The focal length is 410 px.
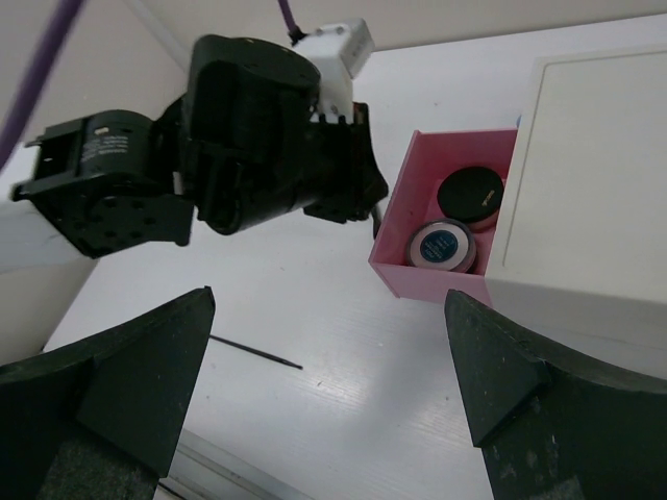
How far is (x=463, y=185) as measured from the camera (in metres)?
0.391

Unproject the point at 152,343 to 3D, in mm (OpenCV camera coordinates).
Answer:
(-49, 25, 104)

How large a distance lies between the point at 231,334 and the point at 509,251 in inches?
15.79

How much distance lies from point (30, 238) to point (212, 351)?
1.221 ft

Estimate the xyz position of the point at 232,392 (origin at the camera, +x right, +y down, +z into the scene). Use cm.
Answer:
(-14.0, 18.4, 51.8)

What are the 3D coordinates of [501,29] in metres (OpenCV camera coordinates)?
(0.251, -0.344, 0.640)

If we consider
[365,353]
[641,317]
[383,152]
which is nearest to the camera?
[641,317]

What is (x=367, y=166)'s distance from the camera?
1.135 ft

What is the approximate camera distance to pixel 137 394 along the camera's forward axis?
9.7cm

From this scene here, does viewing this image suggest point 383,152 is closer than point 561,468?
No

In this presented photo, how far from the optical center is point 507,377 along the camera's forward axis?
0.094 meters

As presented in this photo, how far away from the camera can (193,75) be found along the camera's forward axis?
0.683 feet

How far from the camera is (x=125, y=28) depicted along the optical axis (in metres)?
0.836

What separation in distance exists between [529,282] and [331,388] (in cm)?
27.2

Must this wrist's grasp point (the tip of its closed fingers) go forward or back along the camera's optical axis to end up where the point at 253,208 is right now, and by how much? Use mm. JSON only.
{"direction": "forward", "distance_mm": 112}

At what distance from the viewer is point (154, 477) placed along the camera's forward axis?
10.6 centimetres

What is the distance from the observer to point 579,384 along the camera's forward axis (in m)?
0.066

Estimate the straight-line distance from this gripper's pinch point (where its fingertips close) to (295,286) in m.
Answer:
0.415

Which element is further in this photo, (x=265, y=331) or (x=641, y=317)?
(x=265, y=331)

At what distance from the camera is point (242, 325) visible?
563 millimetres

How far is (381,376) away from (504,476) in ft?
1.197

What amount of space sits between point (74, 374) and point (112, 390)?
0.044ft

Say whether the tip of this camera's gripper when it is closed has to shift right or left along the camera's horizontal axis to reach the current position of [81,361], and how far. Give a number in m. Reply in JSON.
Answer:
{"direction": "left", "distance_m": 0.046}

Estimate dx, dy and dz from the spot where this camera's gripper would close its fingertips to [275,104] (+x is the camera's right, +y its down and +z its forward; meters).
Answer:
(-0.030, -0.095, 0.069)

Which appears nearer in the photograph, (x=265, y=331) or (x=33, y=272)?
(x=265, y=331)

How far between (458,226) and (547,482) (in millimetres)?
311

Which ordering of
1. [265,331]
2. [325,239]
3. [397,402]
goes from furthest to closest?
1. [325,239]
2. [265,331]
3. [397,402]
